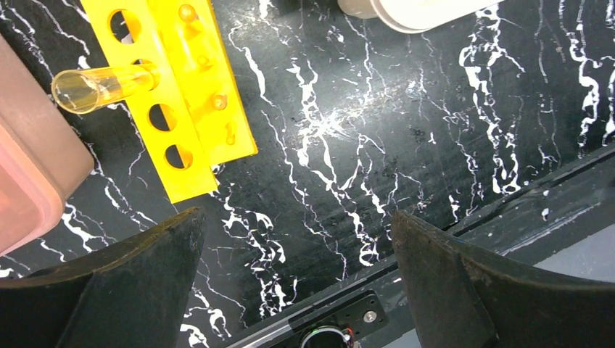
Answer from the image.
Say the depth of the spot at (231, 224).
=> 36.9cm.
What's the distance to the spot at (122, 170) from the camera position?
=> 32.5cm.
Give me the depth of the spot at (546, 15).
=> 35.4cm.
